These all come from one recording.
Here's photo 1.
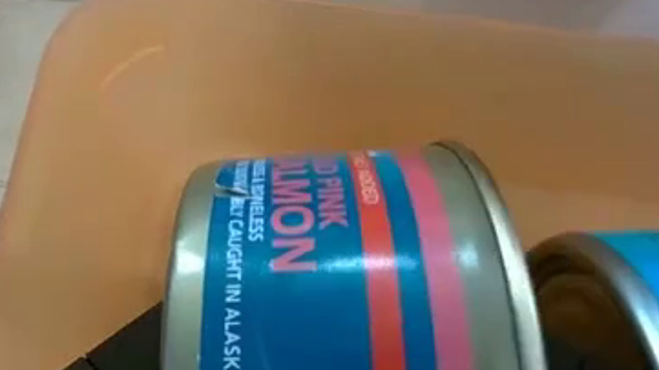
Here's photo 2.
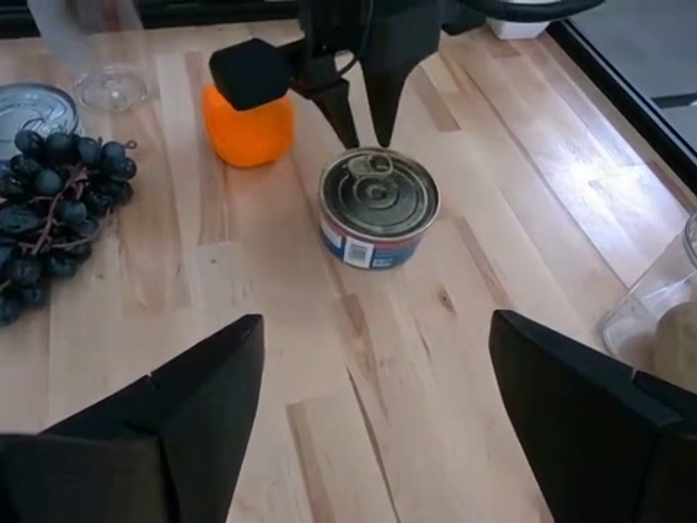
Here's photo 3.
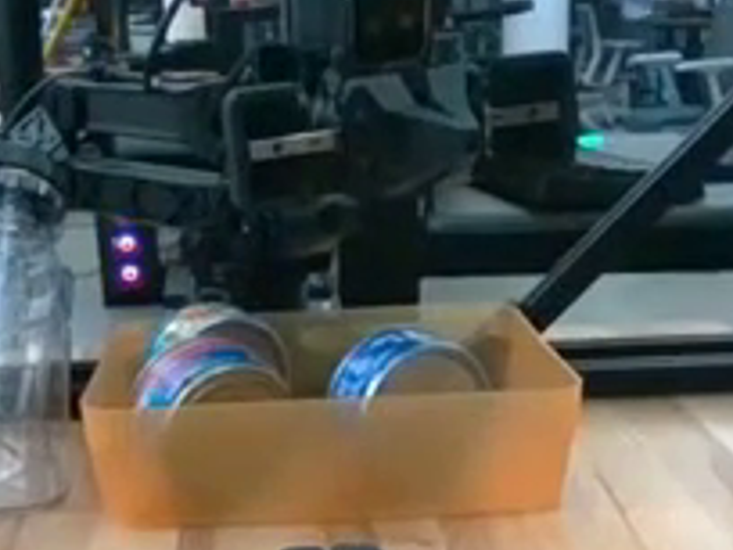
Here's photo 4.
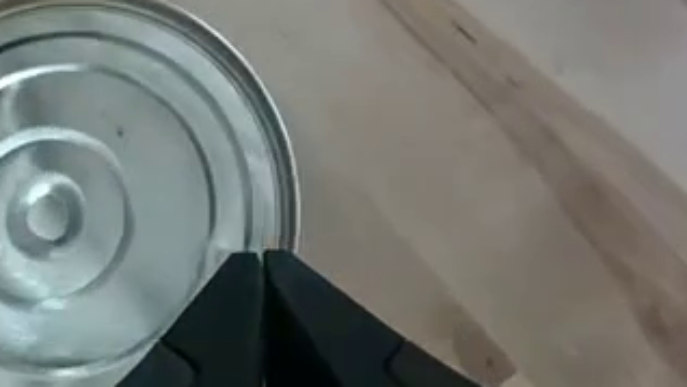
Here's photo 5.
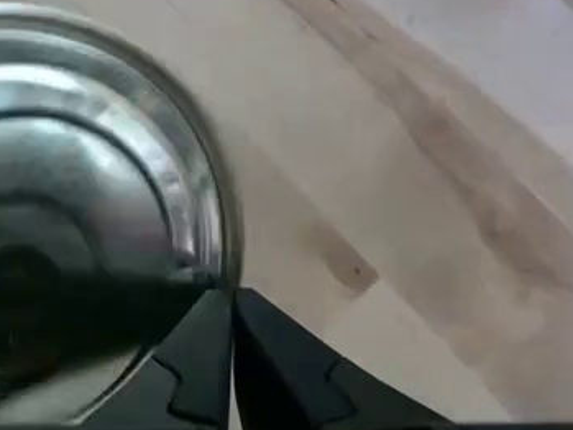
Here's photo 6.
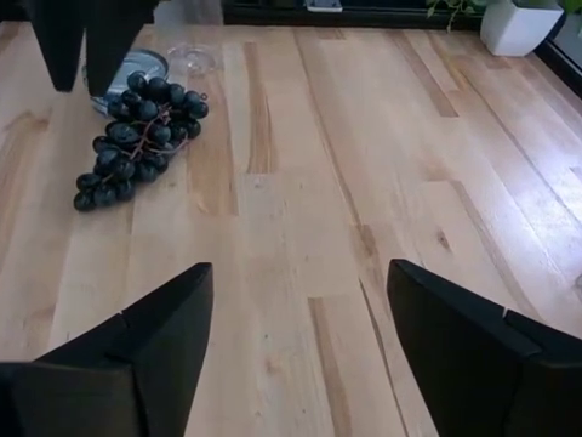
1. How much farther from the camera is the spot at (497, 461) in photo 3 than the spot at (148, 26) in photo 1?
19.0 inches
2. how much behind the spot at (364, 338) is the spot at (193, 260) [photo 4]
Roughly 2.0 inches
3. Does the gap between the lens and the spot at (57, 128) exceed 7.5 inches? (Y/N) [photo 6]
Y
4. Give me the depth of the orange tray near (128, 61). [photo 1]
Roughly 4.3 inches
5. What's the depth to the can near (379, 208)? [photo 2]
Roughly 12.5 inches
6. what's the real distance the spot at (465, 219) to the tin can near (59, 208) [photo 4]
Roughly 3.6 inches
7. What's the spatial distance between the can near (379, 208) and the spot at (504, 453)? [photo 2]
Roughly 6.7 inches
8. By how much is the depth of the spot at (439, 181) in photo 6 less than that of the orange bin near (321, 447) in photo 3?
7.3 inches
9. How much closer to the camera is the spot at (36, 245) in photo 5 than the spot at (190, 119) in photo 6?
9.7 inches
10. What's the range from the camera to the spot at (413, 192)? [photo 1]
Roughly 3.1 inches
